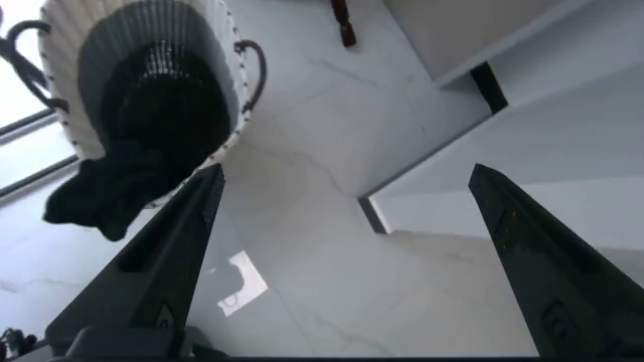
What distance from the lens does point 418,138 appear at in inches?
50.73

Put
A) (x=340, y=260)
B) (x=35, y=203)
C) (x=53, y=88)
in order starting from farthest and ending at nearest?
1. (x=340, y=260)
2. (x=35, y=203)
3. (x=53, y=88)

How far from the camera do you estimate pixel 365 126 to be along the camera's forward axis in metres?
1.239

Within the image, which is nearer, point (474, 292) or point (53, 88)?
point (53, 88)

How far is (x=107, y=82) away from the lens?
0.767 meters

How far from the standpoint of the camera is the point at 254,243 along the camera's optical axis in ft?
3.592

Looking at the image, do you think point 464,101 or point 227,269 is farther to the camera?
point 464,101

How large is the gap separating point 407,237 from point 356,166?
335mm

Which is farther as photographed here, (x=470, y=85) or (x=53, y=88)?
(x=470, y=85)

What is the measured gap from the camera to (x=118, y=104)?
0.823 metres

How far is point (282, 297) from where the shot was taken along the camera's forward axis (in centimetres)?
110.3

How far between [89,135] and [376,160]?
898mm

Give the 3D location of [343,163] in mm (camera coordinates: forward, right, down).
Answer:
(1205, 84, -67)

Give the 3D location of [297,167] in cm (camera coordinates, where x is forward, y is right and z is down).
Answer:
(115.5, -8.2, -5.0)

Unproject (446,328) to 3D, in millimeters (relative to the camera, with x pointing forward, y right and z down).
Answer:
(1261, 487, 570)

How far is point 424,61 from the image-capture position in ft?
4.356

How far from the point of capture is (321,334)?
1119 millimetres

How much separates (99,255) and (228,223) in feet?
1.236

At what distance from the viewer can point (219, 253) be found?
1060 mm

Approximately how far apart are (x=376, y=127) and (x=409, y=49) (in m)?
0.368

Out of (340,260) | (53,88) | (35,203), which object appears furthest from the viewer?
(340,260)

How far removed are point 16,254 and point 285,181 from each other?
2.541 ft

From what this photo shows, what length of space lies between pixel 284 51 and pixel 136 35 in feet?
1.667
